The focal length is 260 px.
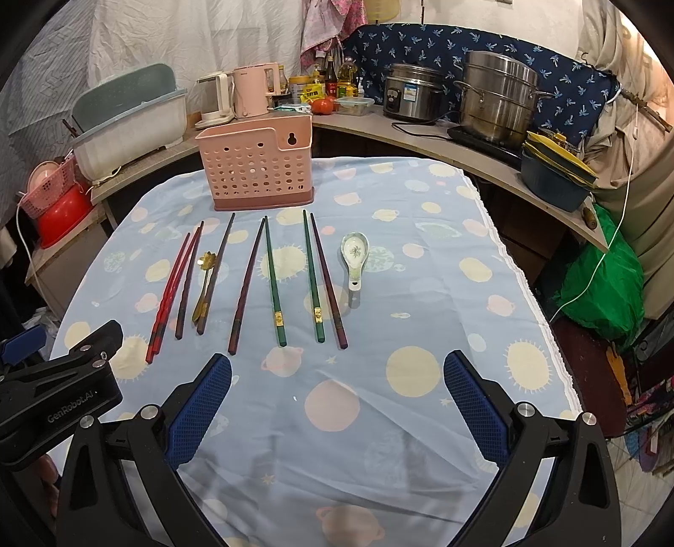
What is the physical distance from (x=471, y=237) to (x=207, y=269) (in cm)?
39.6

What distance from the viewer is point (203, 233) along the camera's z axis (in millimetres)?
391

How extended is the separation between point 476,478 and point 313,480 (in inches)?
5.43

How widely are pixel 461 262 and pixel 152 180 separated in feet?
2.59

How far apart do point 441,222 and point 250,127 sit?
35.7cm

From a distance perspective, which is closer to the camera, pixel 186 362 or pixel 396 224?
pixel 186 362

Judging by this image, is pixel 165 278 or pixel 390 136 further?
pixel 390 136

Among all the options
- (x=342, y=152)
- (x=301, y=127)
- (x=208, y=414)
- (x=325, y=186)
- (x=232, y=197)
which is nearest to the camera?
(x=208, y=414)

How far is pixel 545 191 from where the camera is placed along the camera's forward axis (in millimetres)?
484

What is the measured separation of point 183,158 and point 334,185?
0.50m

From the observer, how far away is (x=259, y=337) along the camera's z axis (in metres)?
0.26

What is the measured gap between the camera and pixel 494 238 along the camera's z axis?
378mm

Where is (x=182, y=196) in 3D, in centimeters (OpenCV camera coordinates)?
(-32.9, -16.8, 47.3)

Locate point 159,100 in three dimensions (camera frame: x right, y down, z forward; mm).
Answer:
(-515, -510, 508)

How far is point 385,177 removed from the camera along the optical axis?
49.9 cm

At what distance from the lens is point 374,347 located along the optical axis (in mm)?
249

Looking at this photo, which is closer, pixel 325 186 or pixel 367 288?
pixel 367 288

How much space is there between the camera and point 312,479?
6.25 inches

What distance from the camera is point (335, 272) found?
325 mm

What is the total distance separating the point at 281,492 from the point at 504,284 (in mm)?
347

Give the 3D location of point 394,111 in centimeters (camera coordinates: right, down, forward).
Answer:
(23.7, -67.3, 92.3)

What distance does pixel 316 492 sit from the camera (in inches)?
5.94

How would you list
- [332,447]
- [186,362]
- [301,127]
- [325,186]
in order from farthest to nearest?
[325,186], [301,127], [186,362], [332,447]
